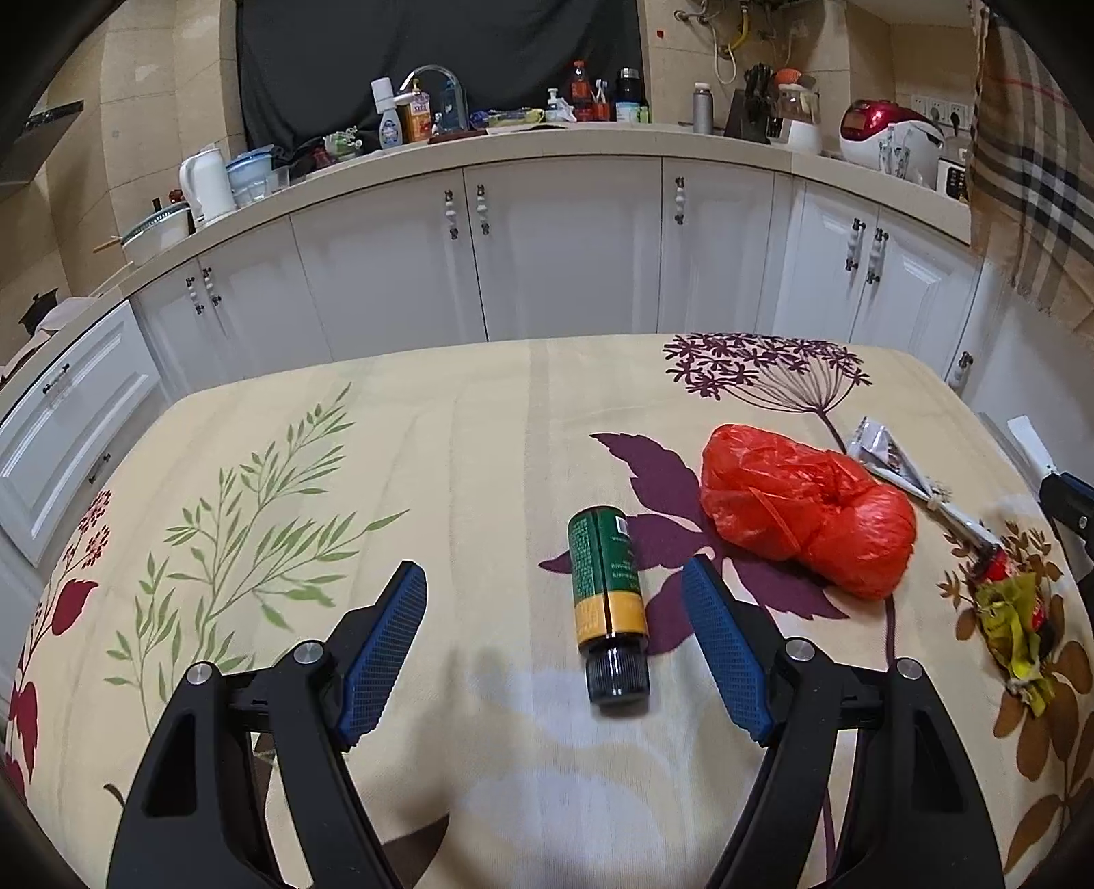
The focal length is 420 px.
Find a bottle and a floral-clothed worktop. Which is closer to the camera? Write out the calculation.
Bottle: at (607, 602), depth ≈ 12.7 cm
Floral-clothed worktop: at (445, 479), depth ≈ 20.2 cm
Comparison: 12.7 < 20.2
Answer: bottle
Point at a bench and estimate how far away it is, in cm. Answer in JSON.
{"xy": [445, 445], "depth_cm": 22.0}
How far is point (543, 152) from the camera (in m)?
0.699
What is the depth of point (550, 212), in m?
0.813
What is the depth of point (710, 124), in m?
0.973
